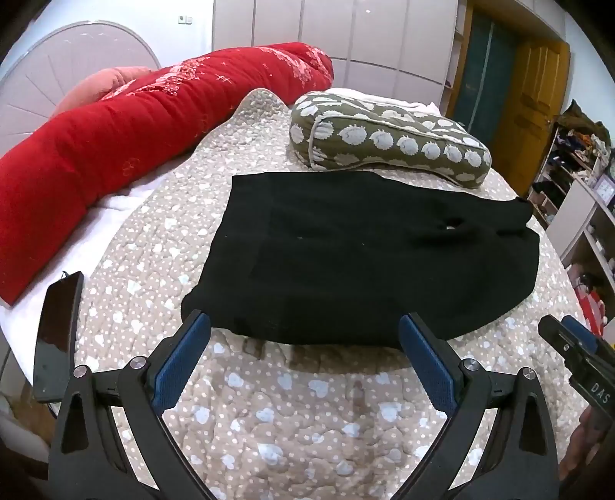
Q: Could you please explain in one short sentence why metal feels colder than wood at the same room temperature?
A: Metal conducts heat away from your skin faster than wood does.
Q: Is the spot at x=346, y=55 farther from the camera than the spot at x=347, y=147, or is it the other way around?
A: spot at x=346, y=55
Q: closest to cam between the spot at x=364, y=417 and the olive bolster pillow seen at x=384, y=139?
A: spot at x=364, y=417
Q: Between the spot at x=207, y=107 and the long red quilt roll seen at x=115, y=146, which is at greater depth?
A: spot at x=207, y=107
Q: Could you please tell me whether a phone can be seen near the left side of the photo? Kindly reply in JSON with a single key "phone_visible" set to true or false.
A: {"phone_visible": true}
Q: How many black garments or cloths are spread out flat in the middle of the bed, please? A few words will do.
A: Just one.
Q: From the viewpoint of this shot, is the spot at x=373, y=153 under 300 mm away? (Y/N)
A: N
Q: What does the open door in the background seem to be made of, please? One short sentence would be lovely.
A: The door seems to be made of wood.
